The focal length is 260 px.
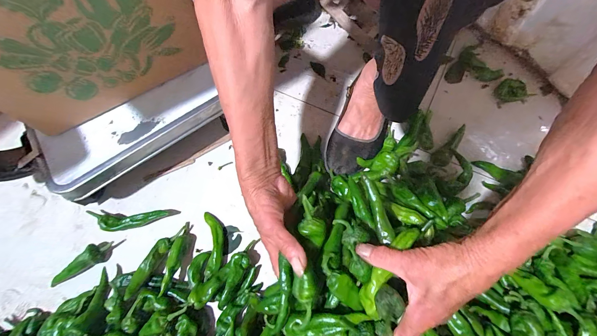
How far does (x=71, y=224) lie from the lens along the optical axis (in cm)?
46.5

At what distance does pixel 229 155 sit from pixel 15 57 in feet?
0.99

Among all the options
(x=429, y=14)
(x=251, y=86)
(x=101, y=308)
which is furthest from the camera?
(x=101, y=308)

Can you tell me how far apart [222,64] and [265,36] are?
2.27 inches

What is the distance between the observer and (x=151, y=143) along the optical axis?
1.367 ft

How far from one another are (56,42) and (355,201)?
0.44 meters

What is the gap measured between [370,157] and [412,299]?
24.4 centimetres

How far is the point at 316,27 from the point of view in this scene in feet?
2.05

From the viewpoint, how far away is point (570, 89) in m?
0.48

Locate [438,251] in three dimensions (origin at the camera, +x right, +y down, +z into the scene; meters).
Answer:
(0.136, 0.081, 0.253)

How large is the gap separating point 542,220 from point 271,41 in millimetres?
309

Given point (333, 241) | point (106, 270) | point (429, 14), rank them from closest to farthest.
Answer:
point (429, 14) < point (333, 241) < point (106, 270)

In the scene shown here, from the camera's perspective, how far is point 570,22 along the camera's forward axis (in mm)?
449

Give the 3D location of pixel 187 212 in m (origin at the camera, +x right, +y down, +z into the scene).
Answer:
(-0.198, 0.079, 0.463)

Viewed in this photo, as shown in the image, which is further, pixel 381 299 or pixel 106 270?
pixel 106 270

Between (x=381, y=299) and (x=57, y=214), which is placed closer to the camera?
(x=381, y=299)

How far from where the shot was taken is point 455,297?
24.1 cm

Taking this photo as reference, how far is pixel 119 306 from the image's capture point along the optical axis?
372 mm

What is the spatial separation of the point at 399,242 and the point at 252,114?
221mm

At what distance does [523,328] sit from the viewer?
302mm

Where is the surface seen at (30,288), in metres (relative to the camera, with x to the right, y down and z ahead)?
(-0.439, 0.197, 0.427)

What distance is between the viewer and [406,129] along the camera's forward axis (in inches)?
19.25

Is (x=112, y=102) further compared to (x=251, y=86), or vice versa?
(x=112, y=102)
